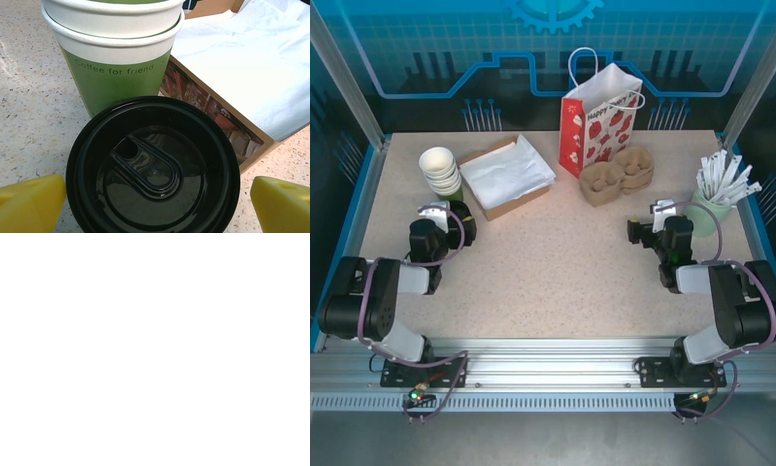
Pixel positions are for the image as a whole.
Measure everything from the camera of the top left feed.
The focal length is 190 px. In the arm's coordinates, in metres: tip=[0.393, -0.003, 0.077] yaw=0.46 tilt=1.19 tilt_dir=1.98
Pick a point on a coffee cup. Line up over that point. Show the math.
Coffee cup: pixel (153, 167)
Spot straight below the gripper: (154, 196)
Offset right in the picture ≈ -0.001 m
Offset up in the picture ≈ 0.017 m
Picture right, in the arm's axes = (cos(yaw), sin(yaw)) = (cos(0.46), sin(0.46)) = (0.896, 0.444)
Picture up, in the arm's axes = (-sin(yaw), cos(yaw)) = (-0.444, 0.896)
Move = offset right × picture right + offset up × picture up = -0.001 × (0.896, 0.444) + 0.017 × (-0.444, 0.896) = (-0.008, 0.015) m
Target = tip + move = (0.393, -0.003) + (-0.008, 0.015) = (0.385, 0.012) m
Length of the move = √((-0.008)² + 0.015²) = 0.017 m
Lined up already (within 0.02 m)? 0.017 < 0.02, so yes
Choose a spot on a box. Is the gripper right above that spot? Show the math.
Box: pixel (232, 63)
Spot straight below the gripper: (154, 196)
Offset right in the picture ≈ 0.092 m
Offset up in the picture ≈ 0.159 m
Picture right, in the arm's axes = (cos(yaw), sin(yaw)) = (cos(0.46), sin(0.46)) = (0.896, 0.444)
Picture up, in the arm's axes = (-sin(yaw), cos(yaw)) = (-0.444, 0.896)
Move = offset right × picture right + offset up × picture up = 0.092 × (0.896, 0.444) + 0.159 × (-0.444, 0.896) = (0.012, 0.183) m
Target = tip + move = (0.393, -0.003) + (0.012, 0.183) = (0.405, 0.180) m
Length of the move = √(0.012² + 0.183²) = 0.183 m
Lined up (within 0.02 m)? 0.183 ≥ 0.02, so no
